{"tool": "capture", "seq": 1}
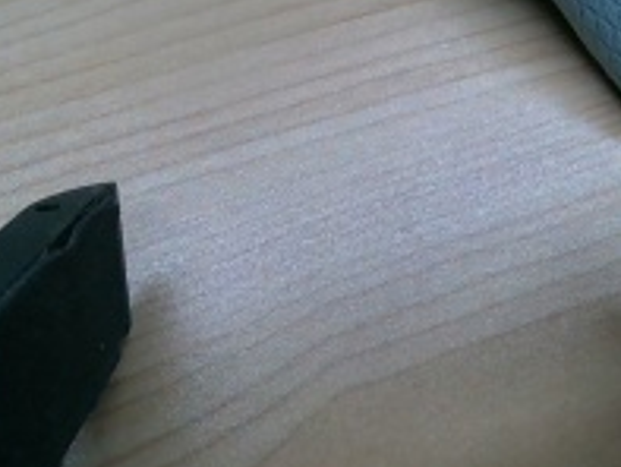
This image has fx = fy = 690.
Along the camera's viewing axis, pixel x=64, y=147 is 12 cm out.
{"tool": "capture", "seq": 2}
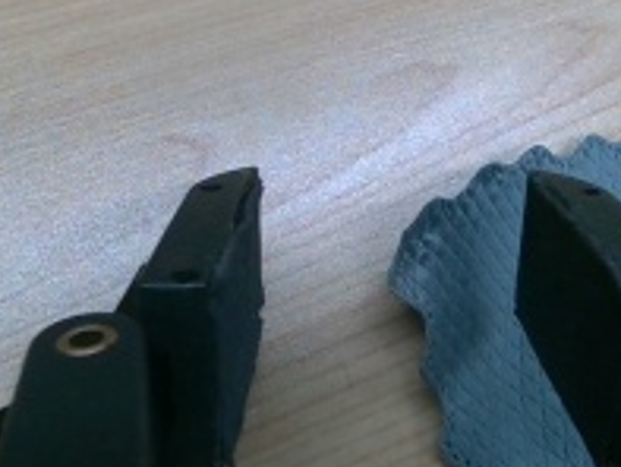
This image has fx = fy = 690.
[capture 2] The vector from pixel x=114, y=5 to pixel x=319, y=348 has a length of 8 cm.
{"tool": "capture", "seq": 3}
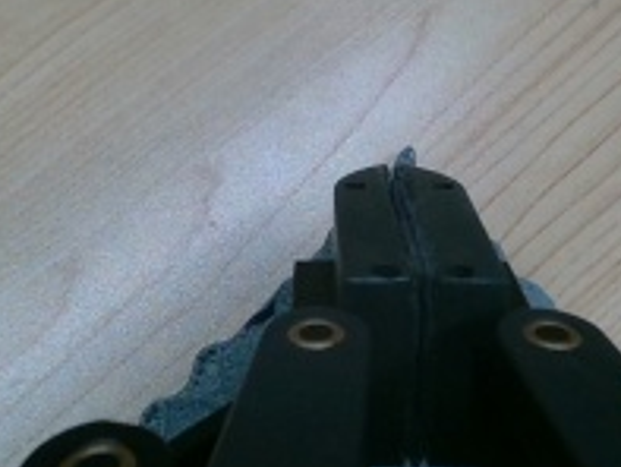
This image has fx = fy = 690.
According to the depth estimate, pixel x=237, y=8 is 16 cm from the camera.
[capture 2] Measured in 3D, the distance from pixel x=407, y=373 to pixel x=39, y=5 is 10 cm.
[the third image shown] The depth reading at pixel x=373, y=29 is 16 cm.
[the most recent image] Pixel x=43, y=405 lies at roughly 13 cm from the camera.
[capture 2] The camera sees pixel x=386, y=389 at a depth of 11 cm.
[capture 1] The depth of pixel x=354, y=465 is 9 cm.
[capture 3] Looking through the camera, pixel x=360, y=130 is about 15 cm away.
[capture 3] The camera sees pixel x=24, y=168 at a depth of 14 cm.
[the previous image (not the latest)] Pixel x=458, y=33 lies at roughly 14 cm from the camera.
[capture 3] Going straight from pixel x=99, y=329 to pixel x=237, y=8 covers 8 cm.
